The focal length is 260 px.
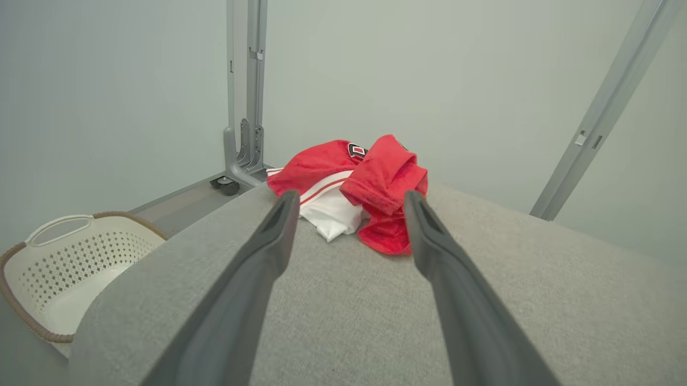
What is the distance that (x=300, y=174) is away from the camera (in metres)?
0.347

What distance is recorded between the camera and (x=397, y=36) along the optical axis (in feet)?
2.335

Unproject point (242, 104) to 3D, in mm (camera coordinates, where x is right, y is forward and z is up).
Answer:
(-353, 929, 287)

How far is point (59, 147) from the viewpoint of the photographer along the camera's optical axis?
0.512 m

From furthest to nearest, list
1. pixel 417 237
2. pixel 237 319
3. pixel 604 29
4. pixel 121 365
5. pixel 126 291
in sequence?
pixel 604 29 → pixel 126 291 → pixel 121 365 → pixel 417 237 → pixel 237 319

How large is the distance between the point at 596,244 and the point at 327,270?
1.492ft

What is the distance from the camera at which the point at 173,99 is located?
27.10 inches

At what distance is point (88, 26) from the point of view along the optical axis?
1.580 ft

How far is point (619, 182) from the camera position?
2.072ft

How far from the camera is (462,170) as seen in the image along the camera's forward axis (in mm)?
775

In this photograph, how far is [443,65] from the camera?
69.4 centimetres

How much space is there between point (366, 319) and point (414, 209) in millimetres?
181

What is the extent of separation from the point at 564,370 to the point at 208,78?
3.025ft

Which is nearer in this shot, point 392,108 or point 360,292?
point 360,292

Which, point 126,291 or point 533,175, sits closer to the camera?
point 126,291

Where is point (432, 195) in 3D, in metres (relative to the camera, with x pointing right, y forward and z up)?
(0.157, 0.455, -0.019)

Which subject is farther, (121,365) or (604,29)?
(604,29)

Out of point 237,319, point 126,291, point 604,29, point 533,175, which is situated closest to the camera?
point 237,319

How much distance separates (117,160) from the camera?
2.040 feet

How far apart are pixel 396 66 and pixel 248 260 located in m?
0.780

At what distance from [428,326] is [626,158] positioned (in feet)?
2.453

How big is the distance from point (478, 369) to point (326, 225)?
0.272m

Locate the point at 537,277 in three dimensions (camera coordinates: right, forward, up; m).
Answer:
(0.234, 0.307, -0.112)
